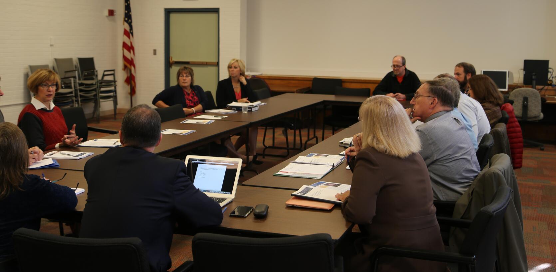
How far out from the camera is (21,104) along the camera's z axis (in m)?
7.74

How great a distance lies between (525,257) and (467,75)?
338 cm

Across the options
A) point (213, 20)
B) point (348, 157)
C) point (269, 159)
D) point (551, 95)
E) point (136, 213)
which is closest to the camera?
point (136, 213)

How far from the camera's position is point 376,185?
2.07 meters

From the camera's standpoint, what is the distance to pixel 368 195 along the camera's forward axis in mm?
2055

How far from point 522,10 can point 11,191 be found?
822cm

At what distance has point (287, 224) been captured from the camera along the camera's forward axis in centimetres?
212

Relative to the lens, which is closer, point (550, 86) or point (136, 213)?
point (136, 213)

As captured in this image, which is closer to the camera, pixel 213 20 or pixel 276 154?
pixel 276 154

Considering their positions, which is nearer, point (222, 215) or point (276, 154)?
point (222, 215)

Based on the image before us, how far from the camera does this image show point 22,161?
207 centimetres

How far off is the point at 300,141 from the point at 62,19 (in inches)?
186

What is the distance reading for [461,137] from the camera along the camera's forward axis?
111 inches

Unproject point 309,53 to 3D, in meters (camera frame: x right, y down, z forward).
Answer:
(0.61, -1.58, 9.40)

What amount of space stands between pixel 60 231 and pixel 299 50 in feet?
23.0

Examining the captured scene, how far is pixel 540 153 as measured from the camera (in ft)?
22.6

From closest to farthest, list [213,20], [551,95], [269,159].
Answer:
1. [269,159]
2. [551,95]
3. [213,20]

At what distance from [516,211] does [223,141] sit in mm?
3617

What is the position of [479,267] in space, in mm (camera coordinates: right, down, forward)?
(857, 561, 2086)

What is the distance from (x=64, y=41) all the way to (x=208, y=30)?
8.64 feet

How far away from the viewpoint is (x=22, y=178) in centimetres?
205

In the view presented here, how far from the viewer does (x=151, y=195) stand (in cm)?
187

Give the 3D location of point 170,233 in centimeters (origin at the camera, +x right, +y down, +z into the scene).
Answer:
(-43, 40, 199)
